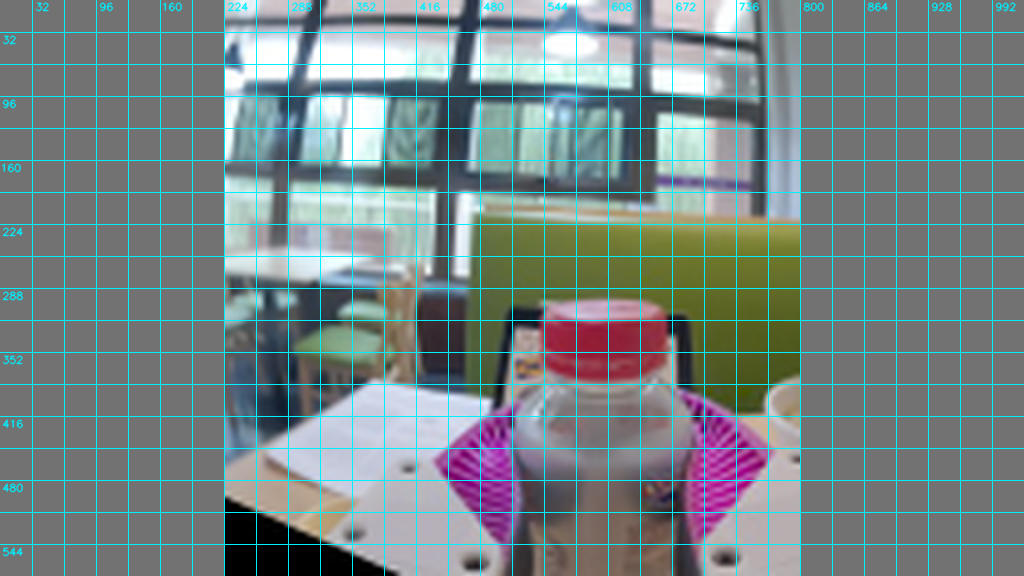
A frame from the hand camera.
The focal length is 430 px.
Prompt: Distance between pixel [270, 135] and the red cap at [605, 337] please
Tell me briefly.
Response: About 345 centimeters apart.

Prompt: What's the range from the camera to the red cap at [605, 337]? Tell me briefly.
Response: About 10 centimeters.

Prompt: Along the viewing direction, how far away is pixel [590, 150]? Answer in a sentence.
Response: Pixel [590, 150] sits about 264 centimeters away.

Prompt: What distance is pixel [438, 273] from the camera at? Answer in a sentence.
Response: The depth is 289 centimeters.

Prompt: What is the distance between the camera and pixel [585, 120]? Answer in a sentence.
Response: The camera is 262 centimeters from pixel [585, 120].

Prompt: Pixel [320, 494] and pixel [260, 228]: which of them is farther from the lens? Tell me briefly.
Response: Pixel [260, 228].

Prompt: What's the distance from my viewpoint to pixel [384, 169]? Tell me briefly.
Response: Close to 280 centimeters.

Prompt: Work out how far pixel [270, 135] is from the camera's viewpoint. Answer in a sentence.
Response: Pixel [270, 135] sits about 275 centimeters away.

